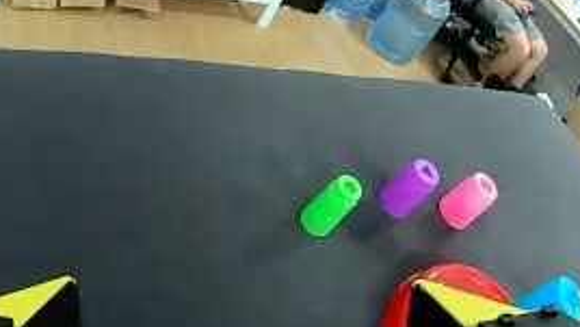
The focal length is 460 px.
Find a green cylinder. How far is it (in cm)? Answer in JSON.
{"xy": [323, 213], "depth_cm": 34.6}
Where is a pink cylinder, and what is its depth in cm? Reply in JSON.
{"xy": [472, 195], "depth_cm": 41.2}
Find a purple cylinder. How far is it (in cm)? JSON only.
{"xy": [405, 191], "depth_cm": 39.3}
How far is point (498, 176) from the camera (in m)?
0.54
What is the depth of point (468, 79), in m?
2.22
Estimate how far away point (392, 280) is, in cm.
35.7
